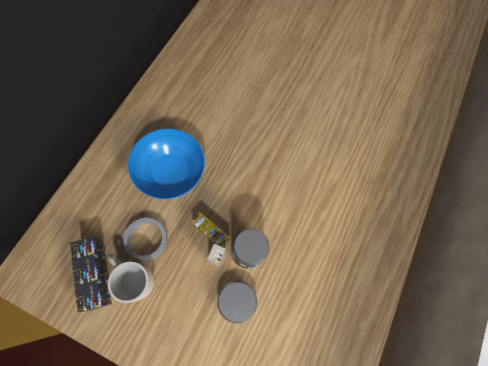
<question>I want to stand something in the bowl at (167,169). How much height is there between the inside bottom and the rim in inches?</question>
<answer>1.9 in</answer>
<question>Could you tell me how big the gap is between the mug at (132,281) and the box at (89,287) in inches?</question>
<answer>0.8 in</answer>
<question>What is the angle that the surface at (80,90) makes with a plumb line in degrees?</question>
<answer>0 deg</answer>
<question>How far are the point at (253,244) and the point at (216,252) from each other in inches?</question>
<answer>3.1 in</answer>
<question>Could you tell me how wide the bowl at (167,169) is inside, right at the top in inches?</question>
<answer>6.7 in</answer>
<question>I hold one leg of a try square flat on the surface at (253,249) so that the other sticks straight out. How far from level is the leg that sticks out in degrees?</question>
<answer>90 deg</answer>
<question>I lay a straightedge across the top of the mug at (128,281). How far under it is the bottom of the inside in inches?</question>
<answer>2.6 in</answer>
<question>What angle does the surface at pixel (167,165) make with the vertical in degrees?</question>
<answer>90 deg</answer>
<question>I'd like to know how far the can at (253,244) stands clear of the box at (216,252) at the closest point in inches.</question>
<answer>0.5 in</answer>
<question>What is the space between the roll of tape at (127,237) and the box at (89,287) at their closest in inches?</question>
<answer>2.0 in</answer>
